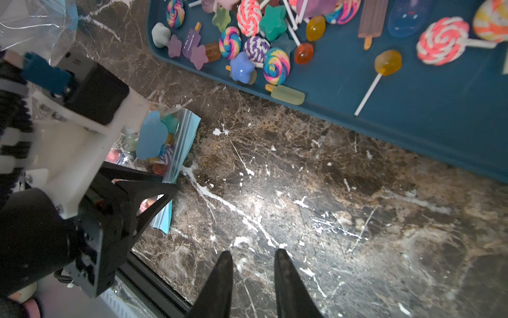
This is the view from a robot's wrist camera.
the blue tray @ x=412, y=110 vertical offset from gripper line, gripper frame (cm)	up 6
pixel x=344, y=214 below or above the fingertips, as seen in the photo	above
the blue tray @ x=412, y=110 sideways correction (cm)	right 11
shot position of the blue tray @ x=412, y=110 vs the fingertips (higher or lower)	higher
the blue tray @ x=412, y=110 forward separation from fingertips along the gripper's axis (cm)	6
